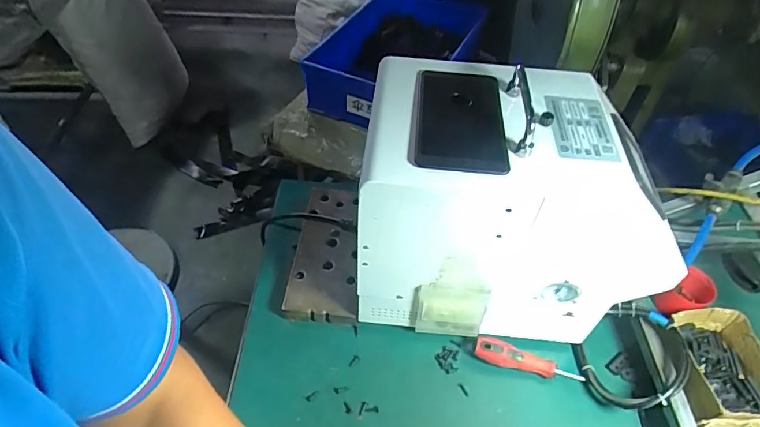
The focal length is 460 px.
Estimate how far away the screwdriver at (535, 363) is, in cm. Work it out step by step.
Edge pixels: (475, 342), (583, 382)
Physical size across the view ≈ 14.6 cm
Apparent size = sqrt((583 - 475)^2 + (382 - 342)^2) = 115 px
Depth = focal length * physical size / apparent size = 460 * 14.6 / 115 = 58.4 cm
